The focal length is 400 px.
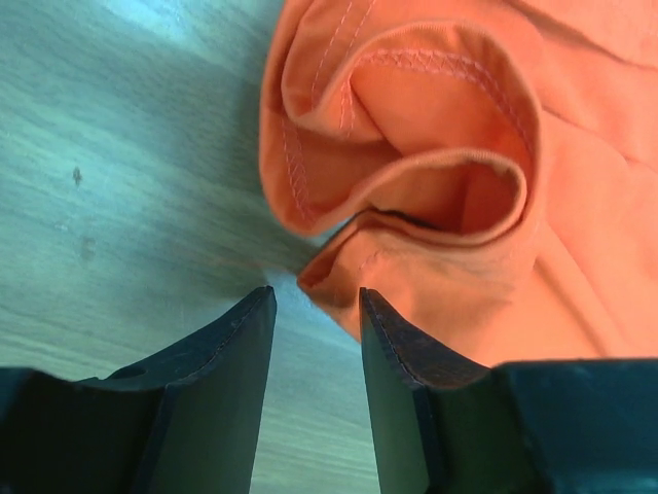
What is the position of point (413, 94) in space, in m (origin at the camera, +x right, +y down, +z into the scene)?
(0.022, -0.043, 0.109)

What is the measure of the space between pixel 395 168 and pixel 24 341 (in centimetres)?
13.9

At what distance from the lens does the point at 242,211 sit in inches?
5.51

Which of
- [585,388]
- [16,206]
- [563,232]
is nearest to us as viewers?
[585,388]

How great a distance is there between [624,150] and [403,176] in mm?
118

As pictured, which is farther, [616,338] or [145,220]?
[616,338]

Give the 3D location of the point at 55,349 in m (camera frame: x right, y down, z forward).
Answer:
(-0.099, 0.035, 0.143)

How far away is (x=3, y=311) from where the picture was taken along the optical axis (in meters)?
0.133

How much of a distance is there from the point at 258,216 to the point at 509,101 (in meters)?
0.086

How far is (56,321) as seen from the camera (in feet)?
0.455

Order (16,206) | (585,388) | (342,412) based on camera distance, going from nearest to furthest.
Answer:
(585,388) → (16,206) → (342,412)

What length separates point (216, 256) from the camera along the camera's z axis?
0.144 meters

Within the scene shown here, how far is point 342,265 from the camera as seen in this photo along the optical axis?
15.0 cm

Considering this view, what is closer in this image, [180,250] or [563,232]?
[180,250]

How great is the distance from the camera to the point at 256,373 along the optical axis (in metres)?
0.114

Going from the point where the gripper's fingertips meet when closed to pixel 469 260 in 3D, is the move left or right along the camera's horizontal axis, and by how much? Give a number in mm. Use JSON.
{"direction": "right", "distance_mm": 45}

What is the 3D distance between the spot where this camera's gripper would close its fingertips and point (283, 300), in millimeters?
16

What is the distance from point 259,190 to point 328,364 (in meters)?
0.084

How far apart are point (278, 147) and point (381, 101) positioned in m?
0.035

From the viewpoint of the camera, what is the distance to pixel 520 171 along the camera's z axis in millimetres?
93

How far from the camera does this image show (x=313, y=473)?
8.00 inches

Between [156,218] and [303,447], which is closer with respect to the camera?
[156,218]

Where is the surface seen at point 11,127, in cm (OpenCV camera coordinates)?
(-9.1, -3.6, 11.3)

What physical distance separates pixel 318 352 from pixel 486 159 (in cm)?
11.0

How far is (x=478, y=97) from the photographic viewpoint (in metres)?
0.105

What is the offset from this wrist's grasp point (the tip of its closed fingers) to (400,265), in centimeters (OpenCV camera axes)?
(3.2, -1.2, 0.3)

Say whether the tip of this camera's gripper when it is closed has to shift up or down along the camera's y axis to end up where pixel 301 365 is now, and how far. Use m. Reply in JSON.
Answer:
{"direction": "down", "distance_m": 0.032}
